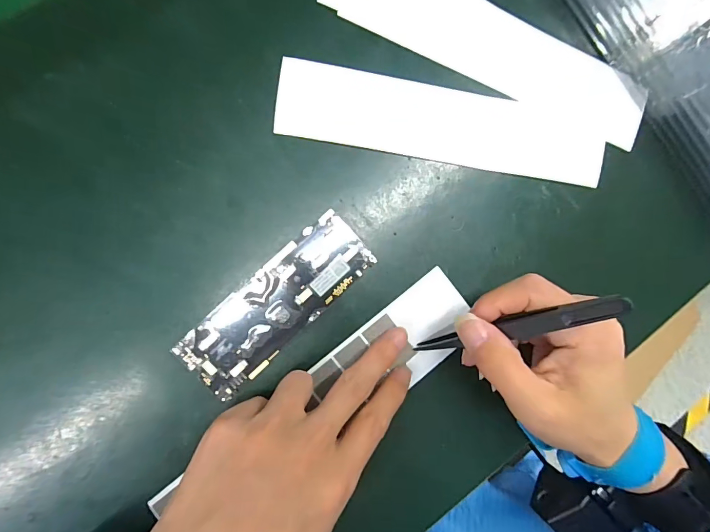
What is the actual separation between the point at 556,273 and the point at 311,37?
222 millimetres

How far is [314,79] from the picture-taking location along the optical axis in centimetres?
24.2

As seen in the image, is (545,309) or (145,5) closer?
(545,309)

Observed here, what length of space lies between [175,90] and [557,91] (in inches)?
9.97

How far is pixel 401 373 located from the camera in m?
0.23

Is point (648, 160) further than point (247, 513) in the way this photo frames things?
Yes

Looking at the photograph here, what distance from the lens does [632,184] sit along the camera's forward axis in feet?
0.88

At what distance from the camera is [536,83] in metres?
0.26

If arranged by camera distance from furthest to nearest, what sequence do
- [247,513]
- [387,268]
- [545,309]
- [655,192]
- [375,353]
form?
[655,192] > [387,268] > [375,353] > [545,309] > [247,513]

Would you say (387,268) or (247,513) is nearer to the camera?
(247,513)

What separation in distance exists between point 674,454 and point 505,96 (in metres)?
0.24

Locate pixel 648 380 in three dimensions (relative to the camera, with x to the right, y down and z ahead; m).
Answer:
(0.781, 0.305, 1.033)

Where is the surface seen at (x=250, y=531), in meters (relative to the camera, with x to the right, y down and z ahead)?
(-0.044, 0.111, 0.162)

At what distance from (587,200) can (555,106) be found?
0.223 ft

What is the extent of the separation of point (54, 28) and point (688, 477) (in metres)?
0.42

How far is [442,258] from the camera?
0.24 metres

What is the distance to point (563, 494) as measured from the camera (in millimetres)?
232

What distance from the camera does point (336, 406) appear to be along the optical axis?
0.19 m

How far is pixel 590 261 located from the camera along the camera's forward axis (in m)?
0.27

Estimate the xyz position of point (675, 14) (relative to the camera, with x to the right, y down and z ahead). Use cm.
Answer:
(20.2, -15.8, 24.4)

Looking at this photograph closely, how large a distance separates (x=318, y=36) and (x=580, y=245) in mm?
222

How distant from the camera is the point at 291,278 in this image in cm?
23.3

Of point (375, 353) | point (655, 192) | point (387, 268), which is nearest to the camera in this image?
point (375, 353)
